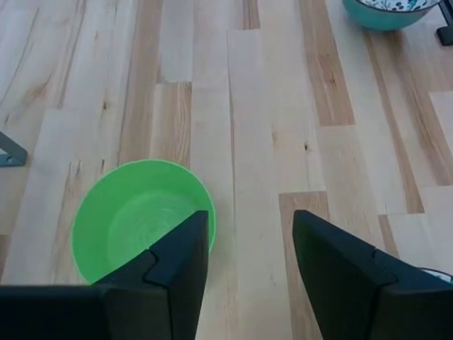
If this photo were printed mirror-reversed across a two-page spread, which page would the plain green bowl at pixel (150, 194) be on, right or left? right
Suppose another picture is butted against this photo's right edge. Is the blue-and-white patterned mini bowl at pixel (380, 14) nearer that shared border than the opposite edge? yes
